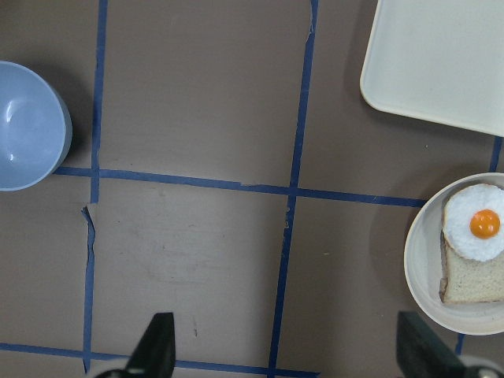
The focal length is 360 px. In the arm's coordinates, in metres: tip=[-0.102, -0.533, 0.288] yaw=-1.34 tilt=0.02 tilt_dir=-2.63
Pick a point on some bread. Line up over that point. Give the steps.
Bread: pixel (469, 281)
Where the gripper would land: (263, 208)
Offset right in the image ≈ 0.251 m
Offset up in the image ≈ -0.090 m
Image right, in the arm's axes = (cos(yaw), sin(yaw)) = (cos(-1.34), sin(-1.34)) = (0.229, -0.973)
Image up, in the arm's axes = (-sin(yaw), cos(yaw)) = (0.973, 0.229)
Move = offset right × image right + offset up × image up = 0.251 × (0.229, -0.973) + (-0.090) × (0.973, 0.229) = (-0.030, -0.265) m
Target = tip + move = (-0.102, -0.533) + (-0.030, -0.265) = (-0.132, -0.798) m
Distance to move = √((-0.030)² + (-0.265)²) = 0.267 m
Lined up before the move (within 0.02 m)? 0.267 ≥ 0.02, so no
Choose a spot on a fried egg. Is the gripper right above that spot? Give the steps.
Fried egg: pixel (473, 214)
Where the gripper would land: (263, 208)
Offset right in the image ≈ 0.243 m
Offset up in the image ≈ -0.005 m
Image right, in the arm's axes = (cos(yaw), sin(yaw)) = (cos(-1.34), sin(-1.34)) = (0.229, -0.973)
Image up, in the arm's axes = (-sin(yaw), cos(yaw)) = (0.973, 0.229)
Move = offset right × image right + offset up × image up = 0.243 × (0.229, -0.973) + (-0.005) × (0.973, 0.229) = (0.051, -0.238) m
Target = tip + move = (-0.102, -0.533) + (0.051, -0.238) = (-0.051, -0.771) m
Distance to move = √(0.051² + (-0.238)²) = 0.243 m
Lined up (within 0.02 m)? 0.243 ≥ 0.02, so no
